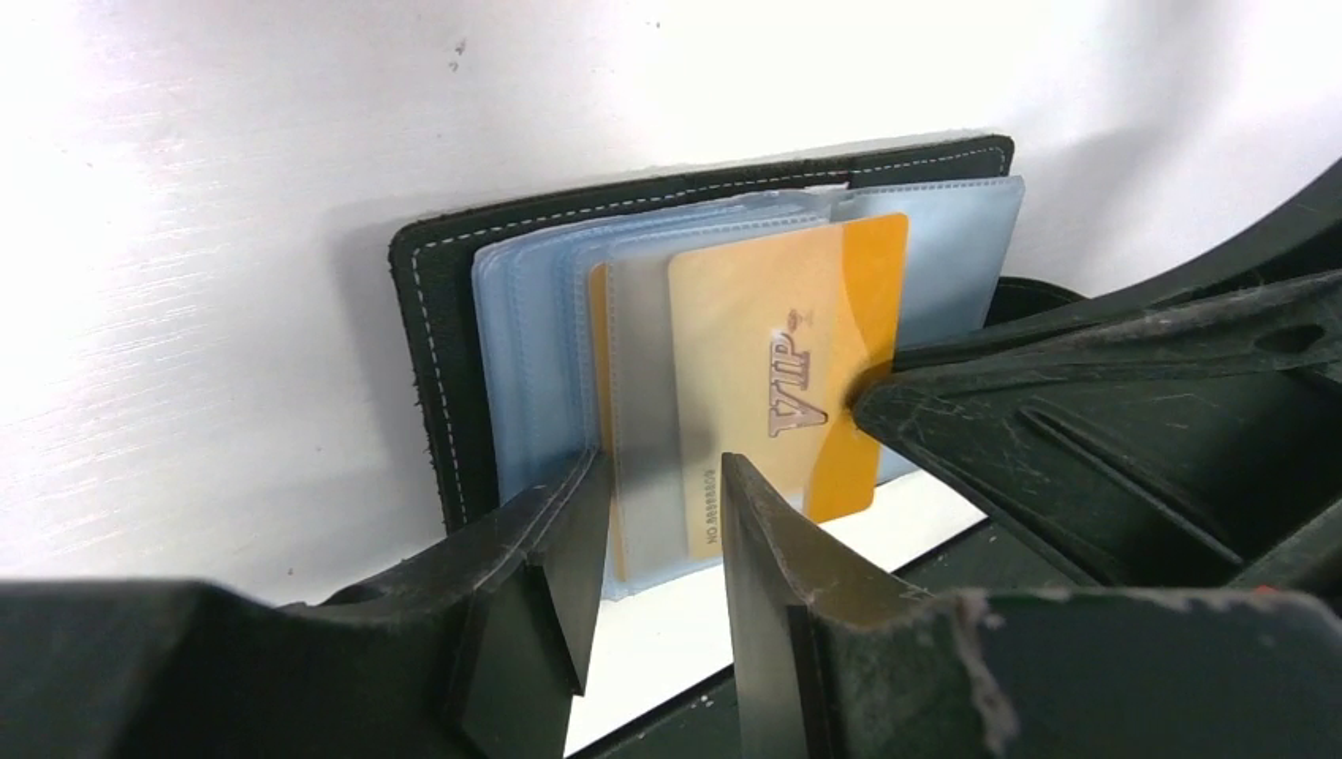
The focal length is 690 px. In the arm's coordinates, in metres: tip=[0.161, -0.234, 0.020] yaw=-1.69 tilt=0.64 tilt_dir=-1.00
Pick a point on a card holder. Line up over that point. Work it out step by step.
Card holder: pixel (435, 245)
Where the gripper would land: (652, 456)
Gap right in the picture ≈ -0.036 m
Gap up in the picture ≈ 0.052 m
Picture right, in the arm's axes = (cos(yaw), sin(yaw)) = (cos(-1.69), sin(-1.69)) = (-0.119, -0.993)
Picture up, in the arm's axes = (-sin(yaw), cos(yaw)) = (0.993, -0.119)
Move = gap right × picture right + gap up × picture up = -0.036 × (-0.119, -0.993) + 0.052 × (0.993, -0.119) = (0.056, 0.030) m
Goal = tip + move = (0.161, -0.234) + (0.056, 0.030) = (0.217, -0.204) m
Length of the move = √(0.056² + 0.030²) = 0.064 m
Already lined up (within 0.02 m)? 0.064 ≥ 0.02, so no
